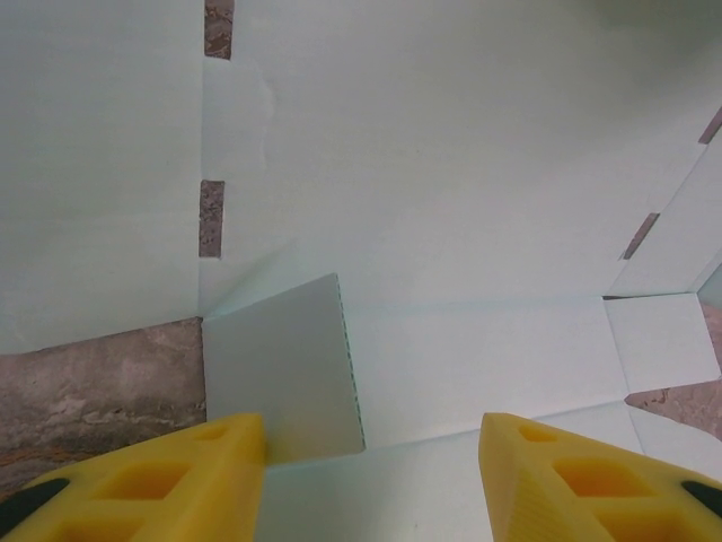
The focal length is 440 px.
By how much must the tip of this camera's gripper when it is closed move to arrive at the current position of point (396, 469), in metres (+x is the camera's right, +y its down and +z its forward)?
(0.007, 0.020, 0.031)

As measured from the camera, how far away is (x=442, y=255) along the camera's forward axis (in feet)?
0.437

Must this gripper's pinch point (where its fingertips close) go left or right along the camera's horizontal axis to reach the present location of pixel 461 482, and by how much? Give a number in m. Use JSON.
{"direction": "right", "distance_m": 0.027}

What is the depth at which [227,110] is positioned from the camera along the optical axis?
8.8 centimetres

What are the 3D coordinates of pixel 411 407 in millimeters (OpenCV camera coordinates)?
(13, 40, 132)

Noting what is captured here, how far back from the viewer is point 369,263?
0.409 ft

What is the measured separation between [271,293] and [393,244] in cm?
3.6

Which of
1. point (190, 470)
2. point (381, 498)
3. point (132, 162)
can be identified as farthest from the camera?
point (381, 498)

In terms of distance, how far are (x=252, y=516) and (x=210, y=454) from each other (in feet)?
0.073

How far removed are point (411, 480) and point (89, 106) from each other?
0.118 metres

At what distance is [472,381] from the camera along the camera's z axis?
142 mm

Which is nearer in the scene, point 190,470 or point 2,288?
point 190,470

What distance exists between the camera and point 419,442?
130 millimetres

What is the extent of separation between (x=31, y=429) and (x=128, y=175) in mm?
57

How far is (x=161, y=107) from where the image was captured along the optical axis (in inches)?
3.30

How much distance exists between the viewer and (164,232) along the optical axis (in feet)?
0.323

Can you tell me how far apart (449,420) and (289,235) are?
0.075m

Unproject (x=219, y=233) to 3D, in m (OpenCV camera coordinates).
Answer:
(-0.034, -0.009, 0.103)

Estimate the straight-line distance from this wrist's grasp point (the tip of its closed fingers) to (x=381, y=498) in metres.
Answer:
0.037

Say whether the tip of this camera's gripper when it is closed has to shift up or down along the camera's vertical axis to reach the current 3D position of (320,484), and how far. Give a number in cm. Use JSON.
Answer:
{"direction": "down", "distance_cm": 2.0}

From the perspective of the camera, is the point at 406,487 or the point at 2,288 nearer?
the point at 2,288

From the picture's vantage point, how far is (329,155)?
0.333ft

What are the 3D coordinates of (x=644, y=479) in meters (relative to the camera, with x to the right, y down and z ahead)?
(0.040, 0.030, 0.063)

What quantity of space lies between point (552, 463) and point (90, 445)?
94 mm

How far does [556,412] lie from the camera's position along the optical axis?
6.02 inches

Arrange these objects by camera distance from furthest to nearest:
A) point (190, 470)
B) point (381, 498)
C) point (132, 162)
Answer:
point (381, 498)
point (132, 162)
point (190, 470)
